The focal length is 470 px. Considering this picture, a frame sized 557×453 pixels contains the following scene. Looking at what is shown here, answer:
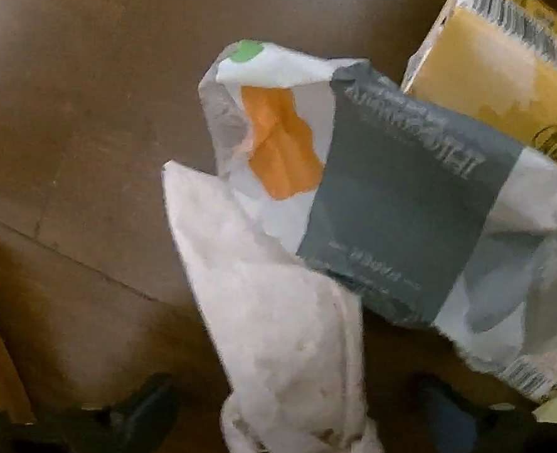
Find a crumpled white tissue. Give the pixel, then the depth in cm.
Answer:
(284, 327), 12.2 cm

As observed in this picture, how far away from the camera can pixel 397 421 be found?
145 mm

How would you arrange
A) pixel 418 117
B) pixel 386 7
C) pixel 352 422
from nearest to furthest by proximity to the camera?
pixel 418 117, pixel 352 422, pixel 386 7

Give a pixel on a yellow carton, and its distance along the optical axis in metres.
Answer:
(522, 64), 0.093 metres

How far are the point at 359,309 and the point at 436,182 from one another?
44 mm

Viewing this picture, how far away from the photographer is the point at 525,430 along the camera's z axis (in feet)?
0.26

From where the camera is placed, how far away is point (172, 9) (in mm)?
145

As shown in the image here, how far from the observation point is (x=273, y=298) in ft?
0.41

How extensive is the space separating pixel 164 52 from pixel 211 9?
2.1 cm

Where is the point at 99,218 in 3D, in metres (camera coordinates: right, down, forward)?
(-0.059, -0.003, 0.148)

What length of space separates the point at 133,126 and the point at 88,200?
2.9cm

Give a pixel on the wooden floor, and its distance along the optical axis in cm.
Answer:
[21,70], 14.8 cm

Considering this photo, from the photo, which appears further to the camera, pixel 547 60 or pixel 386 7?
pixel 386 7

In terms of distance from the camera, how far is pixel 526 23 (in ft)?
0.32

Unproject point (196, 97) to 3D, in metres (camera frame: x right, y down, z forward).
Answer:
(-0.026, -0.041, 0.145)

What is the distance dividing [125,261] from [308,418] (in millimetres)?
77

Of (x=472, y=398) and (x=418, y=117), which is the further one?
(x=472, y=398)

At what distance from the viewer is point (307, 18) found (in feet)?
0.47

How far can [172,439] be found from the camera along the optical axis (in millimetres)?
151

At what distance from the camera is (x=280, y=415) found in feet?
0.38
